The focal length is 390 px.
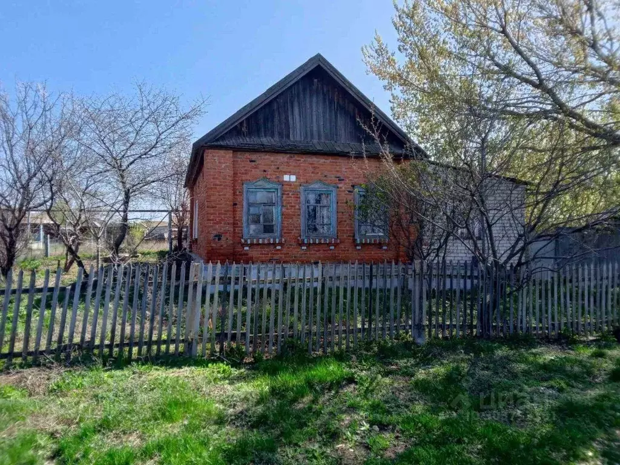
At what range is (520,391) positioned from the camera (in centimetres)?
465

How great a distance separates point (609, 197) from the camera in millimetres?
7336

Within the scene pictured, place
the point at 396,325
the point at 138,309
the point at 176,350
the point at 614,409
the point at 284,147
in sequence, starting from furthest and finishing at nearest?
the point at 284,147
the point at 138,309
the point at 396,325
the point at 176,350
the point at 614,409

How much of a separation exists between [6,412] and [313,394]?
304cm

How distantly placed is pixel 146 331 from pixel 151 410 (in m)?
2.69

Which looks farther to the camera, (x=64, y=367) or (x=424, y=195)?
(x=424, y=195)

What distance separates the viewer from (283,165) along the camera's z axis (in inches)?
419

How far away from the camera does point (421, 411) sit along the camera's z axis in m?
4.06

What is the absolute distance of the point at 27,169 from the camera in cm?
1076

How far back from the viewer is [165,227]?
22.2 m

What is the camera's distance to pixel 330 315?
6785 millimetres

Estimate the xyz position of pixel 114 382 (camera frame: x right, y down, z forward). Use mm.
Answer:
(-2305, 1764, 4574)

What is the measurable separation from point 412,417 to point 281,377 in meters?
1.69

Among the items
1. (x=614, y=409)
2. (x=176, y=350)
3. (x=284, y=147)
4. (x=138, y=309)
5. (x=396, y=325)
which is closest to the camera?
(x=614, y=409)

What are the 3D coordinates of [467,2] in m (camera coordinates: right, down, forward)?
(2.78, -4.05, 6.84)

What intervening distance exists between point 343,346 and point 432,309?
2.40m

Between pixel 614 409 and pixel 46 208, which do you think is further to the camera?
pixel 46 208

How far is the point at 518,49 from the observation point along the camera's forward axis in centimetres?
681

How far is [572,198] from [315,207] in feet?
19.6

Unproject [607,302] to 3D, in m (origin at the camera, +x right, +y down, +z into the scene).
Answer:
(5.90, 1.39, 7.71)

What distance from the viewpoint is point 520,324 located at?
280 inches

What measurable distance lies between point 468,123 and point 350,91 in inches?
218

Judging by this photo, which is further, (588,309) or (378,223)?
(378,223)
